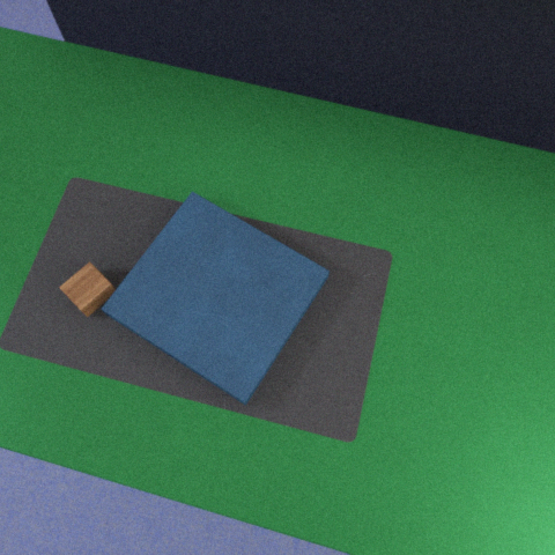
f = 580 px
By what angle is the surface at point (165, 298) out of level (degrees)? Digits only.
0

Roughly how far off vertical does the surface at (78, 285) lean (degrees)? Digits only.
90

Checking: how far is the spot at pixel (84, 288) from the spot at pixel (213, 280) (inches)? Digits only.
6.2

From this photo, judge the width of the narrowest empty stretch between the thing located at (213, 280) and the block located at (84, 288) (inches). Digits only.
0.3

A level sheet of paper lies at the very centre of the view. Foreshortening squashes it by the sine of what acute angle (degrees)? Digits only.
69

